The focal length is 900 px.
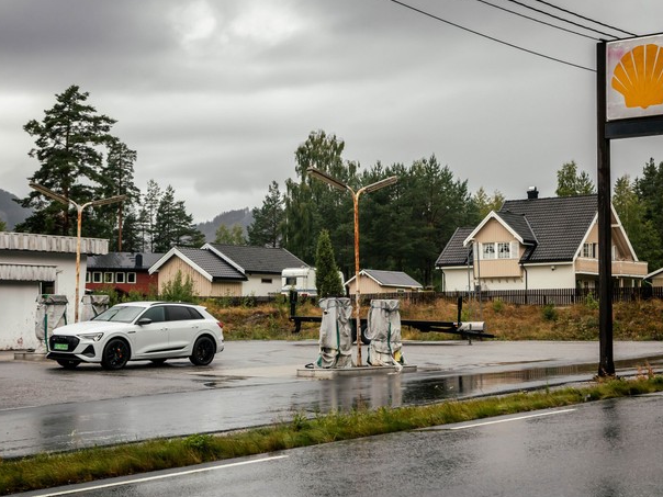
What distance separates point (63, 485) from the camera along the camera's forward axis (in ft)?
27.2

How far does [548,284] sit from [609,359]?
156ft

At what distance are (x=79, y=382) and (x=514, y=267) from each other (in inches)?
1946

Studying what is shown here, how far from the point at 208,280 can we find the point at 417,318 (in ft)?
104

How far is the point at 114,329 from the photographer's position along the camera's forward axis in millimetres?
22737

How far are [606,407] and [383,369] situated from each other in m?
9.69

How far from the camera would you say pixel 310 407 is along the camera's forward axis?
14.1m

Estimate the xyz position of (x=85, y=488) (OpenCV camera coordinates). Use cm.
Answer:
(-219, 213, 794)

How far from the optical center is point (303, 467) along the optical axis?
27.9 ft

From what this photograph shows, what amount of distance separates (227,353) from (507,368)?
11.1m

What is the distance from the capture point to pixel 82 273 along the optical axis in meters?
38.3

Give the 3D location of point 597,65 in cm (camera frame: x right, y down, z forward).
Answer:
(523, -360, 1769)

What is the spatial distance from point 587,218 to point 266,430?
56.6 metres

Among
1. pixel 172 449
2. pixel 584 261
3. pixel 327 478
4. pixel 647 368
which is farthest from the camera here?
pixel 584 261

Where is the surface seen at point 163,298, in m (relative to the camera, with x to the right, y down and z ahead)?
(-9.25, 2.77, 49.18)

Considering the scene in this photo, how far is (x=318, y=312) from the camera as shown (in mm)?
55649

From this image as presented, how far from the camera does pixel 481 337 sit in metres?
39.7

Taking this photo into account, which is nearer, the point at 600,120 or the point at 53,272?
the point at 600,120

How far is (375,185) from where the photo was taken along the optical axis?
26.2 m

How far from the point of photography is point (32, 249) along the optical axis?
3600cm

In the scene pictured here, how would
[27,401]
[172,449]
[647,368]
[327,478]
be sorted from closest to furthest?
[327,478], [172,449], [27,401], [647,368]

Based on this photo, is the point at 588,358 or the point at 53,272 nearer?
the point at 588,358
